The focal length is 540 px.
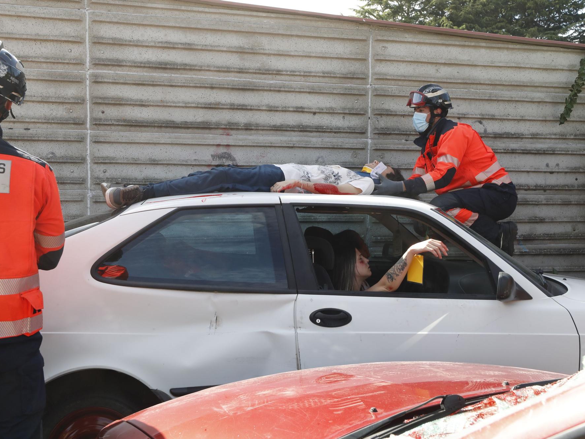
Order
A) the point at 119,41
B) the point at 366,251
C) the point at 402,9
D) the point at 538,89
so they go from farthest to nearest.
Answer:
the point at 402,9 > the point at 538,89 > the point at 119,41 > the point at 366,251

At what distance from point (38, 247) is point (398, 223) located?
102 inches

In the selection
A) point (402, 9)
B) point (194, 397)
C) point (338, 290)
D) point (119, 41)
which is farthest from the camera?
point (402, 9)

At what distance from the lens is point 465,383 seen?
2038 mm

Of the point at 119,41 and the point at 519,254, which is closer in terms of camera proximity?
the point at 119,41

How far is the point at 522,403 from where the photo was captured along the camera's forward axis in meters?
1.33

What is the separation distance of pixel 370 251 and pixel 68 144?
10.2ft

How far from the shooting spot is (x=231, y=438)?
1677mm

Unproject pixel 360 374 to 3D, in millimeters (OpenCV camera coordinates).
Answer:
(279, 640, 2226)

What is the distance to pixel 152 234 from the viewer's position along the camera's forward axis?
284 cm

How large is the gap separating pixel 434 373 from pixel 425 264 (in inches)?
50.6

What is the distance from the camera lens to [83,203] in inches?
208

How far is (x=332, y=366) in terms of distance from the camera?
8.54ft

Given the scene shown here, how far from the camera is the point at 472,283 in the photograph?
3106 millimetres

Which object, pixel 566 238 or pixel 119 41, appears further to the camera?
pixel 566 238

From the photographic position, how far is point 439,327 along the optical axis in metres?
2.82

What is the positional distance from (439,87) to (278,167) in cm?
179

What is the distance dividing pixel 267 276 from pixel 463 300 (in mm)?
1054

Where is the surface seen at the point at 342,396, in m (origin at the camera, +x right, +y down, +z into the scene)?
(0.18, 0.64, 1.94)

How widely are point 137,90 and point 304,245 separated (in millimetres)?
3205

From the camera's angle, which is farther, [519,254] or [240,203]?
[519,254]

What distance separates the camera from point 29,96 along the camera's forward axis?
5120mm

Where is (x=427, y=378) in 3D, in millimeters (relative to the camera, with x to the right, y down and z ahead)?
(534, 626, 2132)
